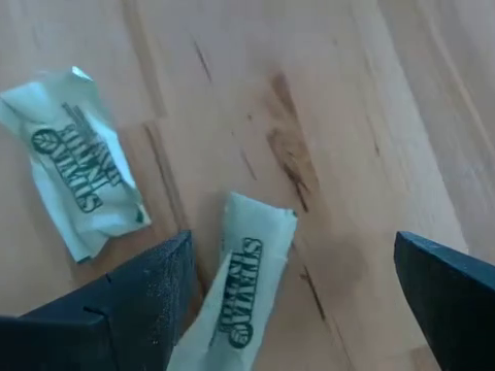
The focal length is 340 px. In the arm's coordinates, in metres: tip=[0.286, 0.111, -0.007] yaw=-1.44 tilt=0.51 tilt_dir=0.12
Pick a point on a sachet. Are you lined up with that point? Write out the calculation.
Sachet: at (239, 291)
Where the gripper would land: (298, 244)
Gap right in the picture ≈ -0.019 m
Gap up in the picture ≈ -0.015 m
Picture right, in the arm's axes = (cos(yaw), sin(yaw)) = (cos(-1.44), sin(-1.44)) = (0.130, -0.991)
Picture up, in the arm's axes = (-sin(yaw), cos(yaw)) = (0.991, 0.130)
Move = gap right × picture right + gap up × picture up = -0.019 × (0.130, -0.991) + (-0.015) × (0.991, 0.130) = (-0.017, 0.017) m
New position = tip + move = (0.286, 0.111) + (-0.017, 0.017) = (0.269, 0.128) m
Distance to move = √((-0.017)² + 0.017²) = 0.024 m
Lined up (within 0.02 m)? 0.024 ≥ 0.02, so no
